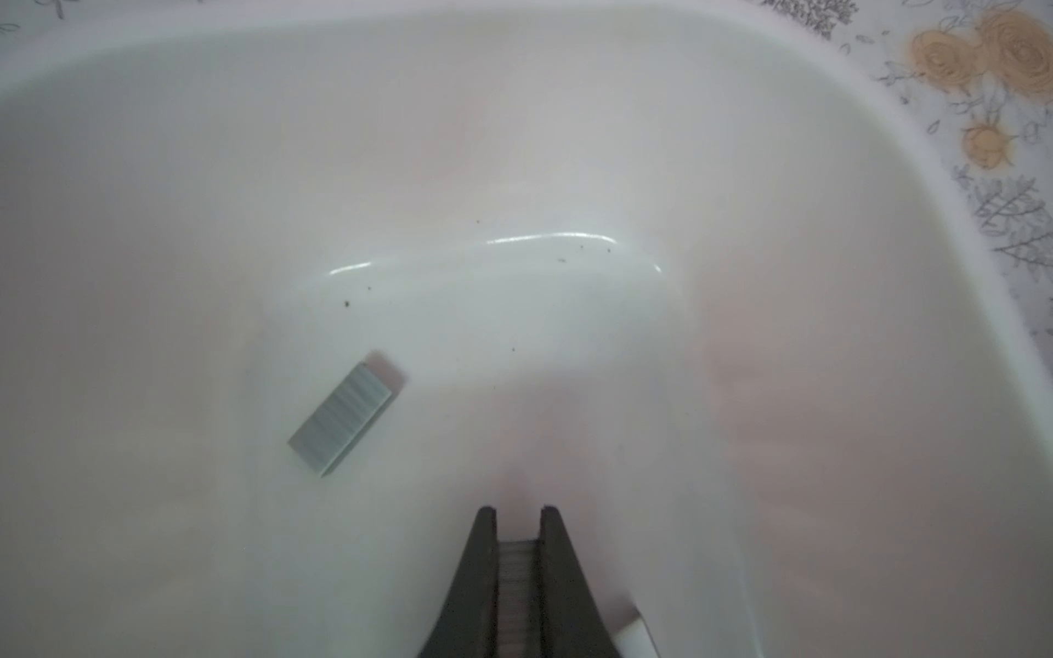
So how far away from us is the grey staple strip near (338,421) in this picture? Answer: 98 millimeters
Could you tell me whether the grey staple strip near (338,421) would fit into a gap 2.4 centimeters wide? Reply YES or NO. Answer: YES
